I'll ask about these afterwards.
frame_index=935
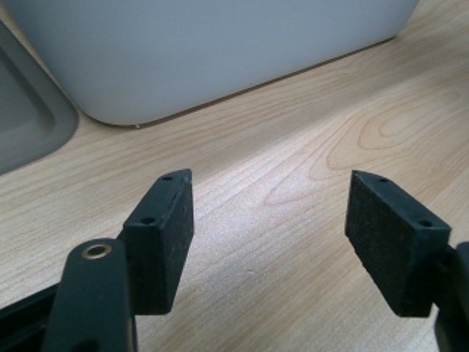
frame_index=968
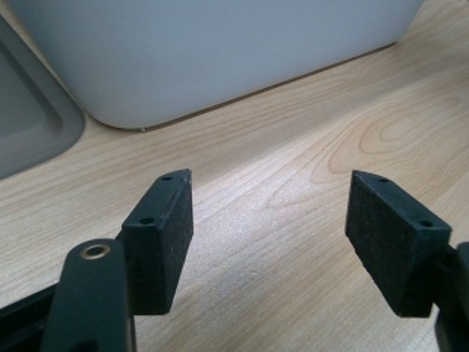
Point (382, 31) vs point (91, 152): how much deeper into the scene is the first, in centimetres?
That's about 9.8 cm.

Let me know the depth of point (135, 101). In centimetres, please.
Roughly 15.2 cm.

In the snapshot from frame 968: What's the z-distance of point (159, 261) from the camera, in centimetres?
About 7.1 cm.

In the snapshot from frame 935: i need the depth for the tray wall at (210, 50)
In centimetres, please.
It's 15.7 cm away.

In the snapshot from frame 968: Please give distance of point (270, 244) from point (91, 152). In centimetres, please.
Best guess: 9.6 cm.

